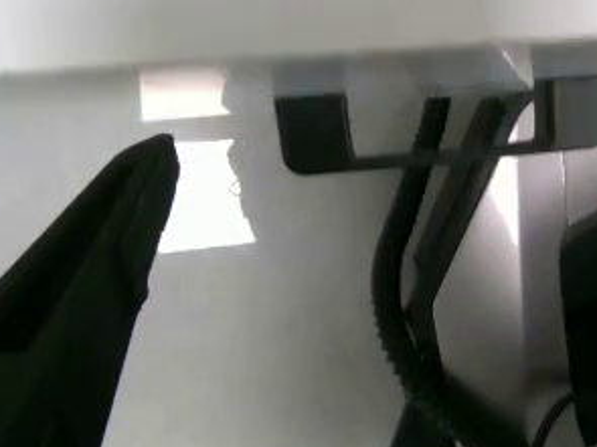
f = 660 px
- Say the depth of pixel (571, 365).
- about 454 millimeters
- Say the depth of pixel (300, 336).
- about 685 millimeters
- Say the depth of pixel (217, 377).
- about 700 millimeters
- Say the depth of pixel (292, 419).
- about 704 millimeters
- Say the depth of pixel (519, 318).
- about 450 millimeters
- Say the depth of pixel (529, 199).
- about 434 millimeters
